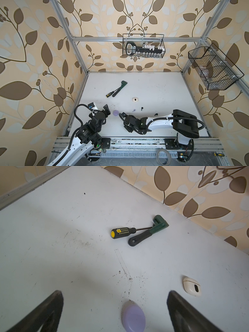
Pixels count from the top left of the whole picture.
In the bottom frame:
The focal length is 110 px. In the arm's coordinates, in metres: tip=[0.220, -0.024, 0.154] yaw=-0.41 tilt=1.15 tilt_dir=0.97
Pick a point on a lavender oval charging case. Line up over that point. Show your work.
Lavender oval charging case: at (133, 317)
Spot straight below the gripper: (84, 312)
Gap right in the image ≈ 0.095 m
Gap up in the image ≈ -0.008 m
Image right, in the arm's axes = (cos(yaw), sin(yaw)) = (cos(-0.41), sin(-0.41)) = (0.917, -0.399)
Image up, in the arm's axes = (-sin(yaw), cos(yaw)) = (0.399, 0.917)
Move = gap right * image right + gap up * image up = 0.095 * (0.917, -0.399) + (-0.008) * (0.399, 0.917) = (0.084, -0.045) m
New position = tip + move = (0.220, -0.024) + (0.084, -0.045) = (0.304, -0.069) m
Length of the move = sqrt(0.084^2 + (-0.045)^2) = 0.095 m
Lined up before moving (within 0.02 m)? 0.095 >= 0.02, so no
